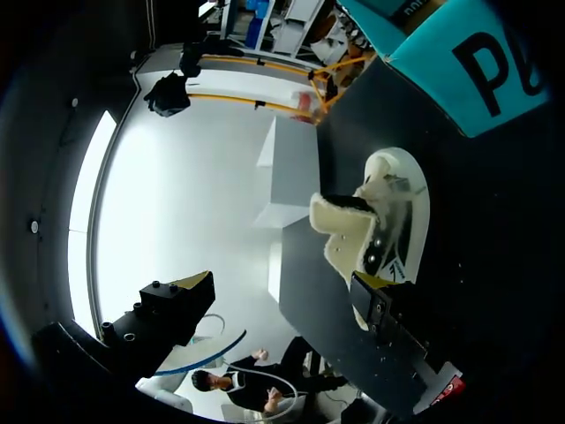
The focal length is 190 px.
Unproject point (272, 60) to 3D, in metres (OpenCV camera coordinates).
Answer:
(-0.129, -1.774, 1.694)

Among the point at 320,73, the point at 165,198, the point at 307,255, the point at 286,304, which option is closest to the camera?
the point at 307,255

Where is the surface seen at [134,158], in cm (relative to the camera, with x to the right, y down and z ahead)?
(-158.5, -54.5, 146.6)

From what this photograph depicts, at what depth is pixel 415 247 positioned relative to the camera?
18.1 cm

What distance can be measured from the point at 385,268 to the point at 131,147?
233.9 cm

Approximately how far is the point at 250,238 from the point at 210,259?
42.2 cm

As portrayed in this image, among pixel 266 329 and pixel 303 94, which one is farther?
pixel 303 94

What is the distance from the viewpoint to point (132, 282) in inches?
51.17

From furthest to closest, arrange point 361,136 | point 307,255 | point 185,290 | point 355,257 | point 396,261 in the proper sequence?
1. point 307,255
2. point 361,136
3. point 355,257
4. point 396,261
5. point 185,290

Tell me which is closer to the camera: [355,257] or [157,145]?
[355,257]

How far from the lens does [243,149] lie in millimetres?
1794

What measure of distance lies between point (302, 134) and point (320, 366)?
2.115m

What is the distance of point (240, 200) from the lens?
1718 mm

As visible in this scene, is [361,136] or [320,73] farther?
[320,73]

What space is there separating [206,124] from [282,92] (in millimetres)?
1033

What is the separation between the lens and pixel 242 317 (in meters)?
1.544

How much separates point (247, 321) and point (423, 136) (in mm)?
1879

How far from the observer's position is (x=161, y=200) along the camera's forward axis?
150.5cm

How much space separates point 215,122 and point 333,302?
198.3 cm

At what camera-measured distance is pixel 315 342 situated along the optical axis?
16.27 inches

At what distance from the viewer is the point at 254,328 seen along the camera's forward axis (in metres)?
1.555

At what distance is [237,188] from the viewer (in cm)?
172.4

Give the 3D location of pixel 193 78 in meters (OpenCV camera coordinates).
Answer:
(-1.069, -1.571, 1.627)
